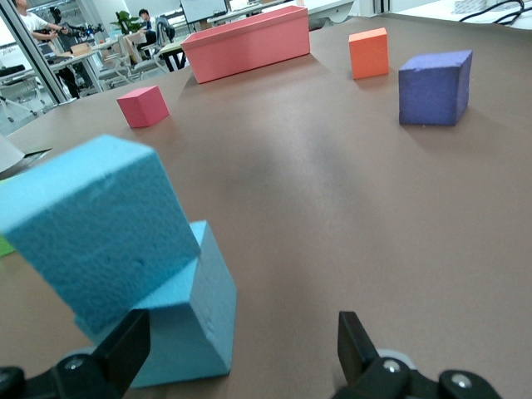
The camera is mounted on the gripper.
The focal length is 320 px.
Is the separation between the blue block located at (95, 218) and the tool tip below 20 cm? yes
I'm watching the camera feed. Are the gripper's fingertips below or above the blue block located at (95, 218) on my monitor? below
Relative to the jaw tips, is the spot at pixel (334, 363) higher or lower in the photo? lower
